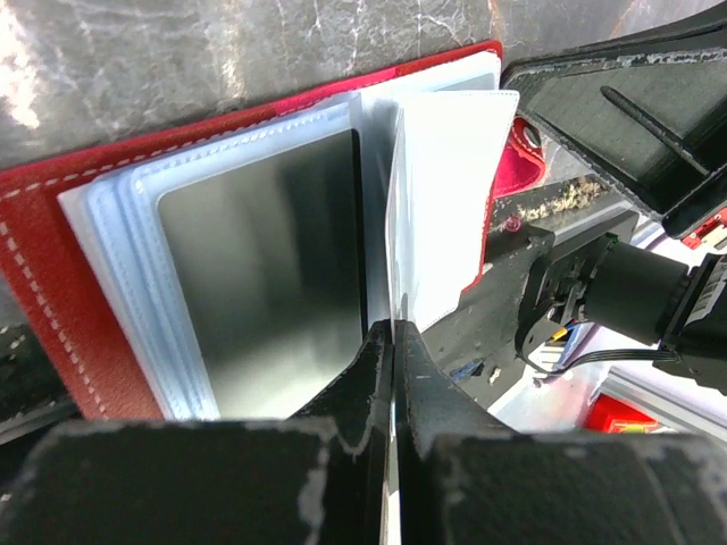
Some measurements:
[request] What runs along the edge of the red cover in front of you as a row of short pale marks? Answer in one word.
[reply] Stitching
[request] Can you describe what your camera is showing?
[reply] Dark gripper fingers hold a clear plastic sleeve of an open red wallet lying on a grey, marbled surface, with black equipment off to the right.
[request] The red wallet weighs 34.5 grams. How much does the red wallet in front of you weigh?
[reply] The red wallet weighs 34.5 grams.
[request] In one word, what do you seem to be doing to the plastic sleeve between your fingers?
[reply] Gripping
[request] So how far away from us is the red wallet seen at [19, 244] in this picture? Roughly is fine. Write numbers in words.
[reply] Nine centimetres.
[request] What depth would a depth sensor at the camera report for pixel [635, 109]? Roughly is fine. Write numbers in words.
[reply] Seventeen centimetres.
